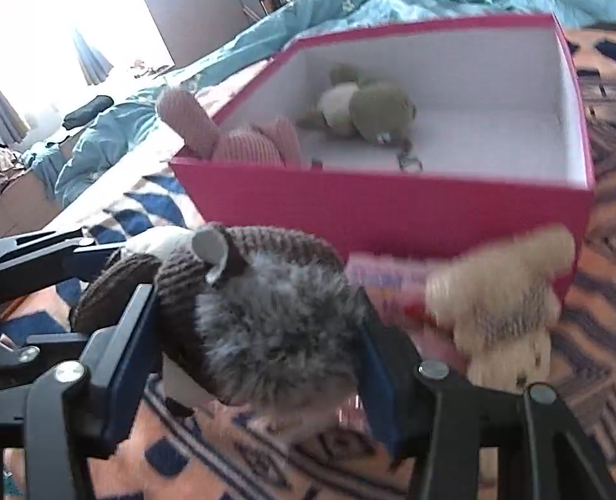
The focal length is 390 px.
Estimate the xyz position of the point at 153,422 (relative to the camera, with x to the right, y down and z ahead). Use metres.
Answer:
(-0.103, 0.126, 0.245)

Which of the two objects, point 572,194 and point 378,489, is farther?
point 378,489

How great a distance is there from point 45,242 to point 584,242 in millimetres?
349

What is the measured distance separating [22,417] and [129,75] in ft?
8.934

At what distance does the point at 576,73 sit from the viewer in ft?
0.632

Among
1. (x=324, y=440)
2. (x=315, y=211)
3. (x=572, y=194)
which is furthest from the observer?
(x=315, y=211)

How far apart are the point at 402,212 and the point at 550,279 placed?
3.47 inches

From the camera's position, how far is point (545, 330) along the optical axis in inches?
6.54

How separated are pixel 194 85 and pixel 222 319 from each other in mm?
1207

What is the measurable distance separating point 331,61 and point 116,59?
241.7cm

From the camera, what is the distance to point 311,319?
3.99 inches

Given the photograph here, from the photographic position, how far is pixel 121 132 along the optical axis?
0.987m

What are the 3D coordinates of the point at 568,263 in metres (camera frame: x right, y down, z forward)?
(0.122, 0.011, 0.155)

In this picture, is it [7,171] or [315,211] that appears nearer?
[315,211]

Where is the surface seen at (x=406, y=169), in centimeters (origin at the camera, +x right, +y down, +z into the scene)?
(9.2, -7.2, 34.9)

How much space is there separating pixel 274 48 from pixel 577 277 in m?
1.203

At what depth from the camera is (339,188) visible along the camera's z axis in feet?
0.710

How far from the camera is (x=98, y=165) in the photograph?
95.9 centimetres

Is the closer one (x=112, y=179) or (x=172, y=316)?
(x=172, y=316)

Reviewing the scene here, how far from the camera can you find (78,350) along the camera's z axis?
0.114 m

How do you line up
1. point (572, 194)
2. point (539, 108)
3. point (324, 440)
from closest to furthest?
point (572, 194), point (324, 440), point (539, 108)

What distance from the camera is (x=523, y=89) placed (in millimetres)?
328

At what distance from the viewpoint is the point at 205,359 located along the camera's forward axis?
0.332 feet
